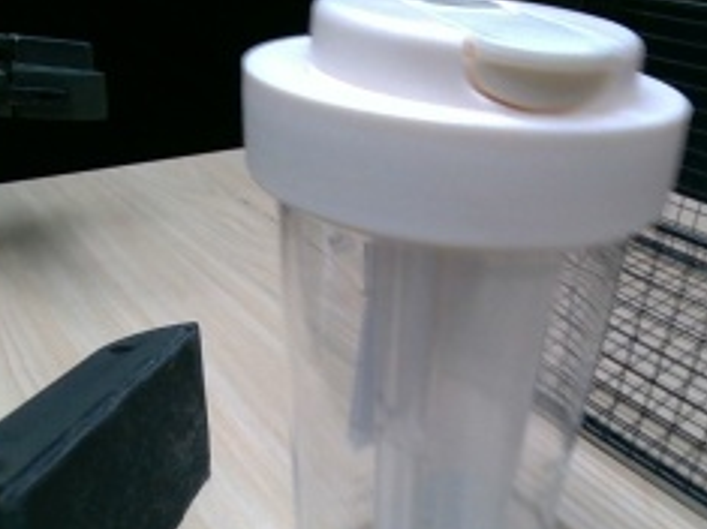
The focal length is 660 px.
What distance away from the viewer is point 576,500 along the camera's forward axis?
24.3 centimetres

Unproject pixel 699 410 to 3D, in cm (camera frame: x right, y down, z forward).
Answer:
(16.3, 6.9, 28.6)

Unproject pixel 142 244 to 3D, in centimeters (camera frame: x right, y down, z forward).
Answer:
(-12.9, -1.2, 43.4)

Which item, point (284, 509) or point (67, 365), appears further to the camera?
point (67, 365)

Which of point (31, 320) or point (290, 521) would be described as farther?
point (31, 320)

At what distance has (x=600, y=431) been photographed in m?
0.27

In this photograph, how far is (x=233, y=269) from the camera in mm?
411

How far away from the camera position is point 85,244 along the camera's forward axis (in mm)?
434

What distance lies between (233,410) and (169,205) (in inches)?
9.48

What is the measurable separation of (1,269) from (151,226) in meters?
0.09

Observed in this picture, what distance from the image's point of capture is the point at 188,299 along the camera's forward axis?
0.38 metres

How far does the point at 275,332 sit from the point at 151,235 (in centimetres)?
14.2

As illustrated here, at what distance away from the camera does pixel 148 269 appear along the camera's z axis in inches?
16.02

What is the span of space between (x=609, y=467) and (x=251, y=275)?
23.4cm

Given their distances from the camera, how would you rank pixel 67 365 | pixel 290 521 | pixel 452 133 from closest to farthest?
pixel 452 133 → pixel 290 521 → pixel 67 365

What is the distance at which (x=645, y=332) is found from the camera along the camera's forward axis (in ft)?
1.16

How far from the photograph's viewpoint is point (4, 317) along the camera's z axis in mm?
357

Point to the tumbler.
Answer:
(461, 329)
